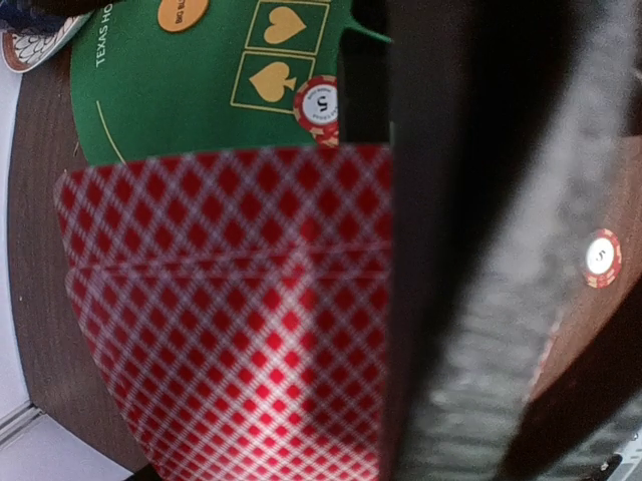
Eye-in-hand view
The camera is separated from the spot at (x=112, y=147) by 245 mm.
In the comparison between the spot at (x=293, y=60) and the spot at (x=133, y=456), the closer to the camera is the spot at (x=293, y=60).
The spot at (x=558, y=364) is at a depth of 227 mm.
